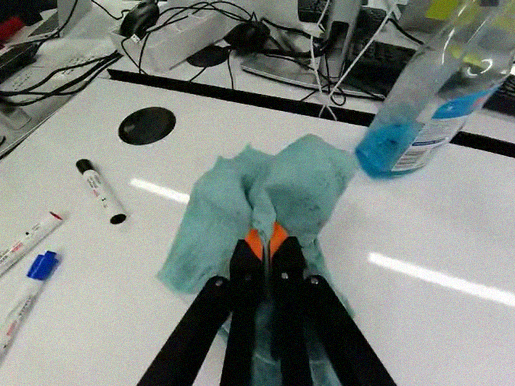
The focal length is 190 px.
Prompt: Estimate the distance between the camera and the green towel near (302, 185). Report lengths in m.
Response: About 0.154 m.

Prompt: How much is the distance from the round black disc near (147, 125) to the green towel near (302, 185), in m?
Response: About 0.277 m.

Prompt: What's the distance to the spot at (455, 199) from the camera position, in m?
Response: About 0.231 m.

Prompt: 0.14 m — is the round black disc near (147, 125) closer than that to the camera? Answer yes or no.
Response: No.

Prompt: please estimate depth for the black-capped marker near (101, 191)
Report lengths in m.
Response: About 0.226 m.

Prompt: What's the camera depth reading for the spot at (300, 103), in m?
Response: About 0.319 m.

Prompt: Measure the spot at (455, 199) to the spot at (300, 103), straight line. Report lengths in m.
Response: About 0.253 m.

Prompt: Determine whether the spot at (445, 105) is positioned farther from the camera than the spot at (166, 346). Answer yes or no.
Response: Yes.

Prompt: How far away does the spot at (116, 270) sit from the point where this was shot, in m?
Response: About 0.194 m.

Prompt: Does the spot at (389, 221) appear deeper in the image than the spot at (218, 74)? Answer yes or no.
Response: No.

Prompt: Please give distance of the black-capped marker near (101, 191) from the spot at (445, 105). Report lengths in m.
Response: About 0.359 m.

